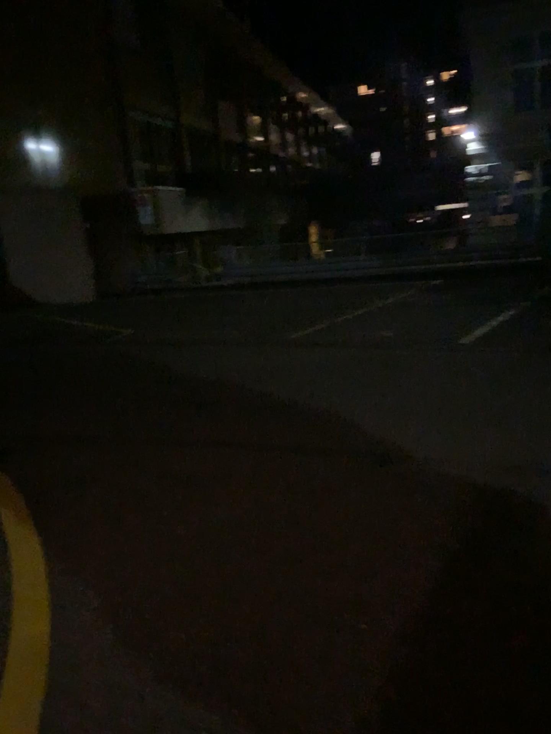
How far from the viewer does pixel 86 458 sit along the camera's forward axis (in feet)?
14.9

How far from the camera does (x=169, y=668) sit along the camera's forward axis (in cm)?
218

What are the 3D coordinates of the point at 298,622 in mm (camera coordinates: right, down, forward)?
(95, 1030, 2393)

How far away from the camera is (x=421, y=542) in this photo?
295 cm

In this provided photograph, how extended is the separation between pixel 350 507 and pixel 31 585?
5.40 feet

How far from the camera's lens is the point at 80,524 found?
3.38 metres

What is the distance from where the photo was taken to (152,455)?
450 centimetres

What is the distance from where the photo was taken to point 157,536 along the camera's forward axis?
318 centimetres

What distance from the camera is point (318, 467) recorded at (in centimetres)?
401

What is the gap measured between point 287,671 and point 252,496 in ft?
5.00

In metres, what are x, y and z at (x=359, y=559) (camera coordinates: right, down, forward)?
(0.39, 0.93, 2.83)

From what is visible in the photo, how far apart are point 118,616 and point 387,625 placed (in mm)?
1084

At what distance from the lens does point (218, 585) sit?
269 centimetres

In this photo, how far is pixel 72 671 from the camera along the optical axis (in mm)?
2195

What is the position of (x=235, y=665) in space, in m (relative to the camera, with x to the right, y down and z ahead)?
(-0.14, 1.09, 2.17)
